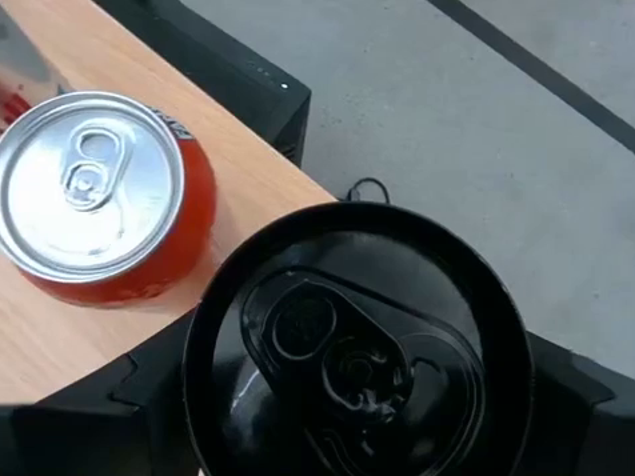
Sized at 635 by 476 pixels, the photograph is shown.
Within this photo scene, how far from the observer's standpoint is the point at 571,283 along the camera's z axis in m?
1.327

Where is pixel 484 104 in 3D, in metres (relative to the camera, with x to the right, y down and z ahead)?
(0.541, -0.432, 1.428)

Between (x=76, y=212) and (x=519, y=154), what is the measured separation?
58.66 inches

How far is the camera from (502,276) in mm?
1311

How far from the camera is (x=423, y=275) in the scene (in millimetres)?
79

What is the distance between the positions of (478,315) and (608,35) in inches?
74.06

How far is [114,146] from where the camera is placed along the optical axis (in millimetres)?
120

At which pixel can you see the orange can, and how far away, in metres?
(94, 192), 0.117 metres

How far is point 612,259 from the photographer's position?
1355 millimetres

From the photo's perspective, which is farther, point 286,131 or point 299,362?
point 286,131

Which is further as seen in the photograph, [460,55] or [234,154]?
[460,55]

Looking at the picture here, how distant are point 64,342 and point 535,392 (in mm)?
227

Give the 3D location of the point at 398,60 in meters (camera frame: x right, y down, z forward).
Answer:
(0.263, -0.582, 1.437)

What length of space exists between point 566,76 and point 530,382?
1707 mm

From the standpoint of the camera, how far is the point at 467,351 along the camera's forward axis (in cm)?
7.7

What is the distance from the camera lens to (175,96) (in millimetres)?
254

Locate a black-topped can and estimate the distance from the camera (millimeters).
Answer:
[356,352], 72 millimeters

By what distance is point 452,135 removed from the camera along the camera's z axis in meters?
1.396

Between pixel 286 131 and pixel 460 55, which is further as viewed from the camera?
pixel 460 55
